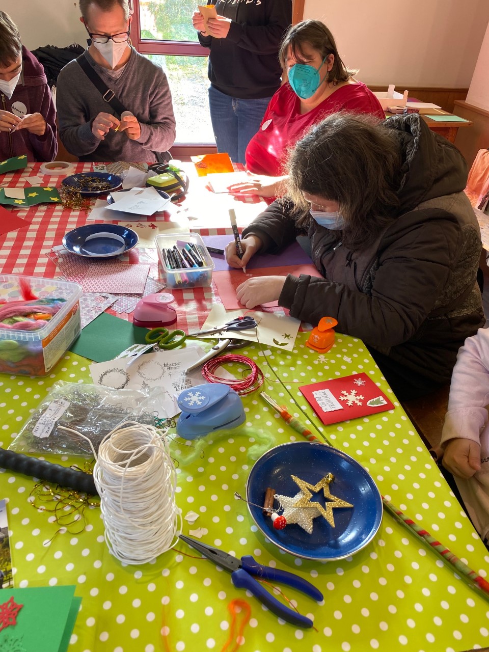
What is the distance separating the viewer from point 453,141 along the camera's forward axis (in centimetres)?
382

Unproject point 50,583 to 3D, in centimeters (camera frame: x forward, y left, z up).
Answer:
(66, 27, -36)

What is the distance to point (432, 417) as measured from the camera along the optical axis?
1.37m

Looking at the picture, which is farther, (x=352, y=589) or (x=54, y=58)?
(x=54, y=58)

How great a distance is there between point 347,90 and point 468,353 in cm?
125

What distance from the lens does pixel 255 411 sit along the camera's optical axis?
963 mm

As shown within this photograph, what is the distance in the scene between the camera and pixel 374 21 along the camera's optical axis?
355cm

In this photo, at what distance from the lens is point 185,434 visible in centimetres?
88

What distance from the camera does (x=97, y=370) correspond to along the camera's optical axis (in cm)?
104

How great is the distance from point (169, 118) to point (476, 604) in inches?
88.8

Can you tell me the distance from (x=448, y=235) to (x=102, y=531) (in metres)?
1.00

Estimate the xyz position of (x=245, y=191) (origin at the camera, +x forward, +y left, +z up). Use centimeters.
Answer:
(196, -1, 55)

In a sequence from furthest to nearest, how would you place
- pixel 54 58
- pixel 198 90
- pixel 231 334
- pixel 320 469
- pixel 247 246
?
pixel 198 90 > pixel 54 58 > pixel 247 246 > pixel 231 334 > pixel 320 469

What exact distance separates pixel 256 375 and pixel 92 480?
16.0 inches

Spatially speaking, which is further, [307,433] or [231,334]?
[231,334]

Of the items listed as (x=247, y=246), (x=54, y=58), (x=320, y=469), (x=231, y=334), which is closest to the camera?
(x=320, y=469)

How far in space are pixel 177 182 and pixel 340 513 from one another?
1.47 meters

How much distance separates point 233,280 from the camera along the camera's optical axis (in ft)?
4.55

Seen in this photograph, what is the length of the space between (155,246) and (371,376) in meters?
0.83

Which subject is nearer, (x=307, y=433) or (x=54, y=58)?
(x=307, y=433)

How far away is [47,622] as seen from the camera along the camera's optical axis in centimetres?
60

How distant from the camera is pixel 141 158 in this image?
7.59 ft

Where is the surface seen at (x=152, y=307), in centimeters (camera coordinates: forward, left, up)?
(118, 23, 5)
